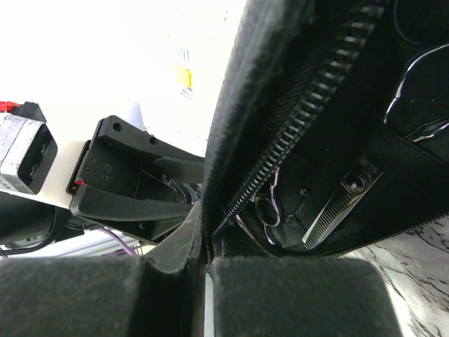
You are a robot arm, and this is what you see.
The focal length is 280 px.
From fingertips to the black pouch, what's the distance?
about 6.4 centimeters
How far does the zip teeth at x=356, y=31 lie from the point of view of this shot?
about 6.1 centimeters
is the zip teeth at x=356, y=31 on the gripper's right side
yep
